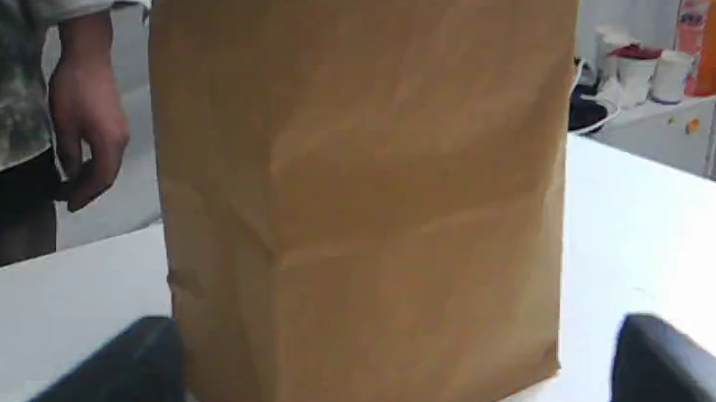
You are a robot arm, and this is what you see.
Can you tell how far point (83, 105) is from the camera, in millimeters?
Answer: 705 millimeters or so.
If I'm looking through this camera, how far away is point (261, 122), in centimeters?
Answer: I'd estimate 39.2 centimeters.
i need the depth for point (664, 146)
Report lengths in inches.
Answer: I'd estimate 65.8 inches.
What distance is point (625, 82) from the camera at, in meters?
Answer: Maybe 1.643 meters.
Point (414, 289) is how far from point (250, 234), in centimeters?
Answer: roughly 9.2 centimeters
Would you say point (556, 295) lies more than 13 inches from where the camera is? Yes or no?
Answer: Yes.
